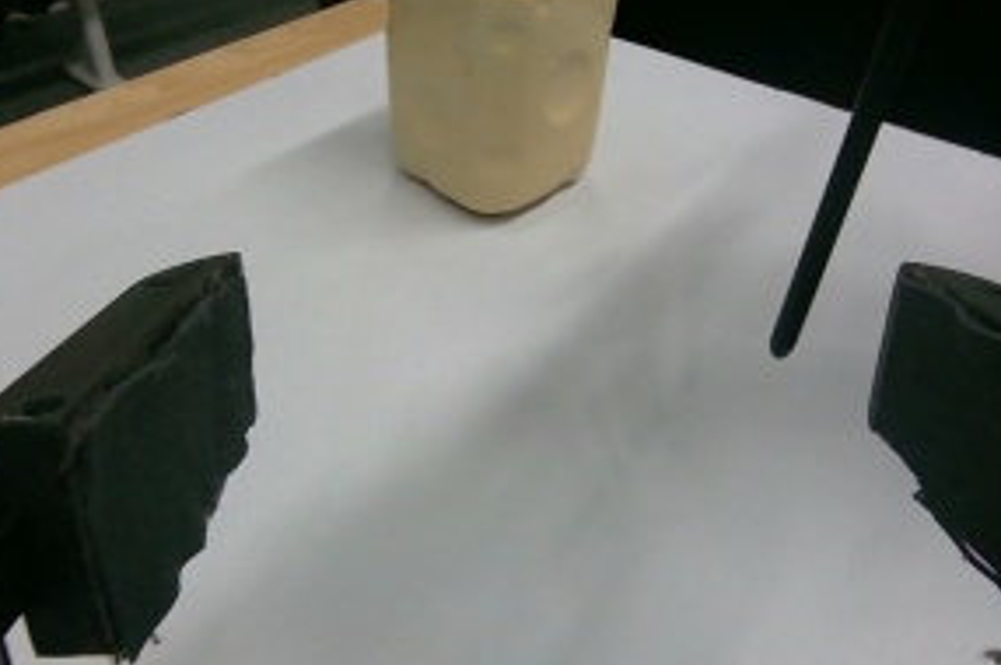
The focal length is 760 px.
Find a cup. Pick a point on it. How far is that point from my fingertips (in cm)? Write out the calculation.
Where the fingertips would meet: at (558, 324), depth ≈ 11.4 cm
Cup: at (460, 75), depth ≈ 32.2 cm
Forward = object depth − fingertip depth = 32.2 − 11.4 = 20.8 cm
Right of the fingertips ≈ -2.4 cm
Down from the fingertips ≈ -9.2 cm
Total distance = √(forward² + right² + down²) = √(20.8² + (-2.4)² + (-9.2)²) = 22.9 cm
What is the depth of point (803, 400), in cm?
29.0
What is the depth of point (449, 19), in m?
0.312
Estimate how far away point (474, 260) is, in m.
0.343
